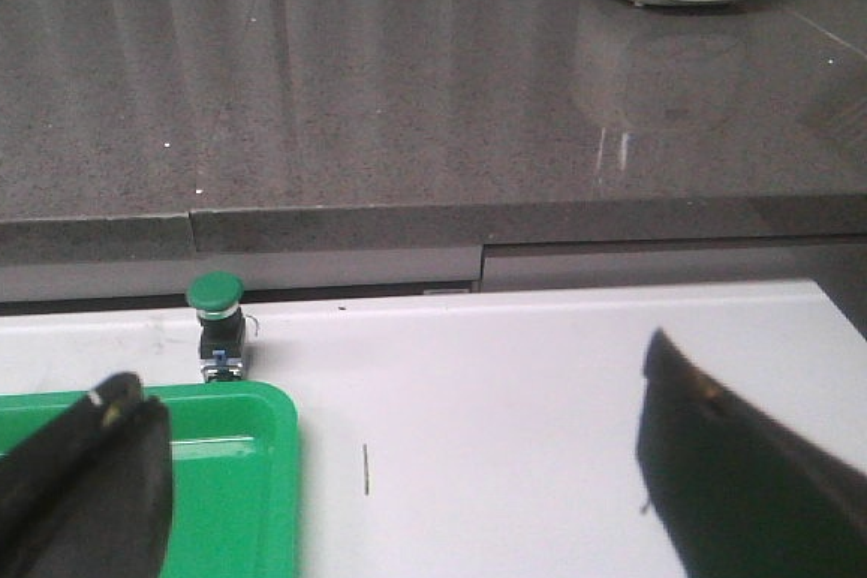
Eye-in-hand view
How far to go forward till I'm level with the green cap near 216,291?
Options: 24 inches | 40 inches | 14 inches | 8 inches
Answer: 14 inches
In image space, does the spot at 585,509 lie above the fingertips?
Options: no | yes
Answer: no
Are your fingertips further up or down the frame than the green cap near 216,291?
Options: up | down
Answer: down
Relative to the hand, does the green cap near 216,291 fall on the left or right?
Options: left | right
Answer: left
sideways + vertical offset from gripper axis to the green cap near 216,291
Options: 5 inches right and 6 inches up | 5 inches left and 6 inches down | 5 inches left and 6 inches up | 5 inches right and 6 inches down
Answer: 5 inches left and 6 inches down
